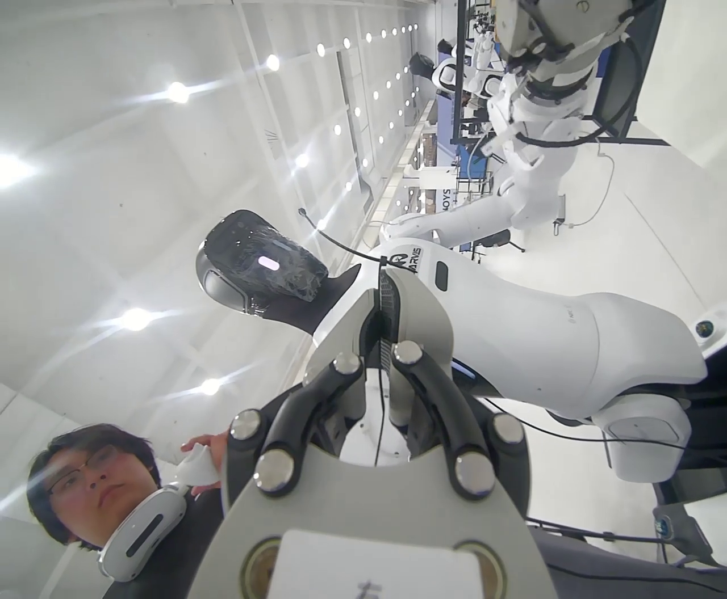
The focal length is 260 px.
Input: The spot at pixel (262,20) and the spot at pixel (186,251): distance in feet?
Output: 9.6
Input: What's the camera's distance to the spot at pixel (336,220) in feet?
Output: 15.8
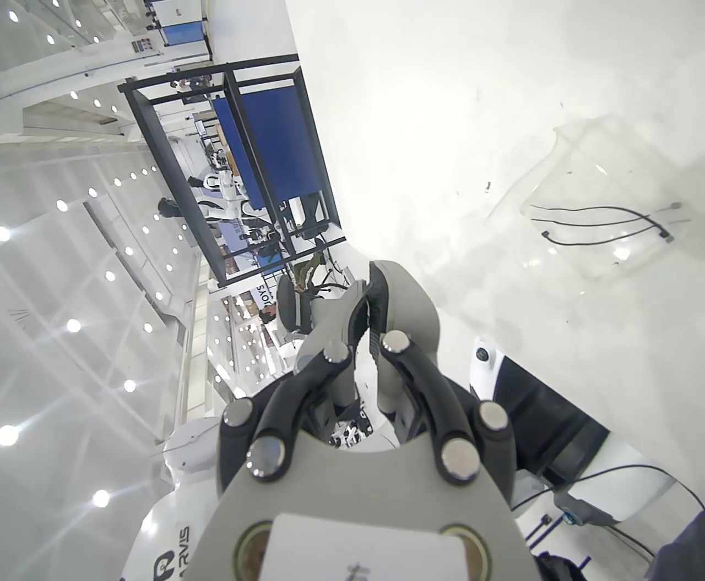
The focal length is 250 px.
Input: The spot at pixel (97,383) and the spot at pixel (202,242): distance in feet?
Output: 11.8
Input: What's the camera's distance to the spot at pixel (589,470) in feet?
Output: 2.0
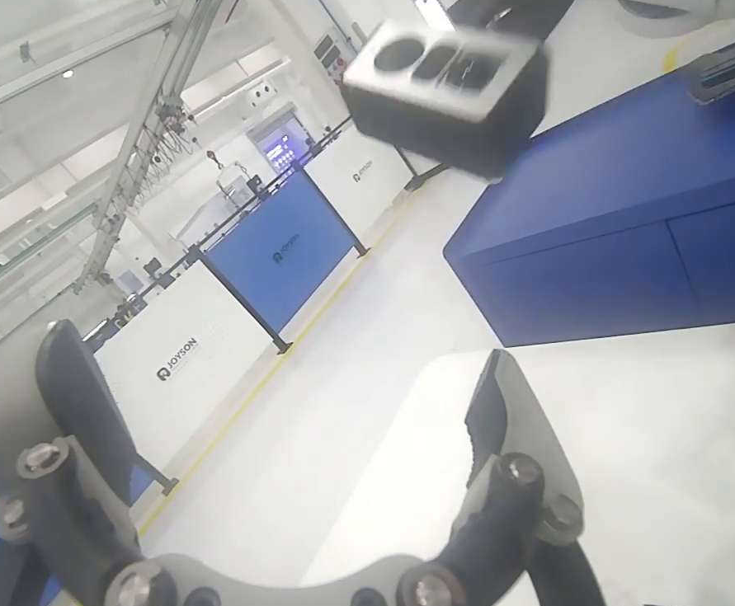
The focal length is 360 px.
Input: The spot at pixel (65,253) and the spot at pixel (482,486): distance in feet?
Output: 17.3
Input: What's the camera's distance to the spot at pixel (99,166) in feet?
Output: 13.1
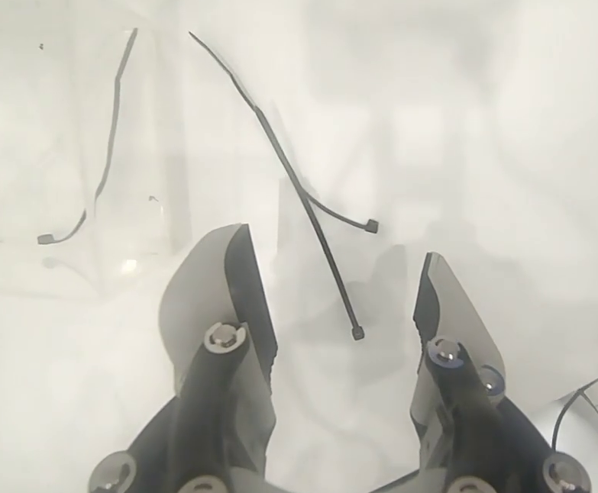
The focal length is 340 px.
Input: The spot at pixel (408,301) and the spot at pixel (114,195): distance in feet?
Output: 0.5
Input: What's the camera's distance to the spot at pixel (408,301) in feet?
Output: 0.5
